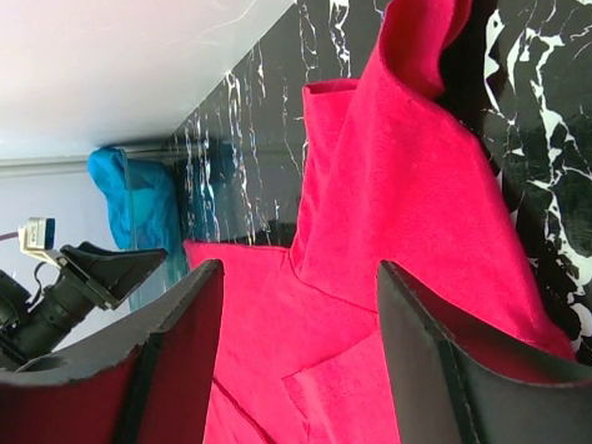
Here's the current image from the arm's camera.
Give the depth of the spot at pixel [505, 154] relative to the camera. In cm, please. Looking through the camera, the spot at pixel [505, 154] is about 16.5 centimeters away.
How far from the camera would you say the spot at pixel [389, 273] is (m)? The spot at pixel [389, 273] lies at roughly 0.130 meters from the camera.
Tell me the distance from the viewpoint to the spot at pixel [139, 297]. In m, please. The camera is separated from the spot at pixel [139, 297] by 0.950 meters.
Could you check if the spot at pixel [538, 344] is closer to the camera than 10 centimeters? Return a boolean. False
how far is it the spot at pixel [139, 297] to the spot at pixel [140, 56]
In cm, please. The Euclidean distance from the spot at pixel [139, 297] to the spot at pixel [140, 56] measures 65.7 centimeters.
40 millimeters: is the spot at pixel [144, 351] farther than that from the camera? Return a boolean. True
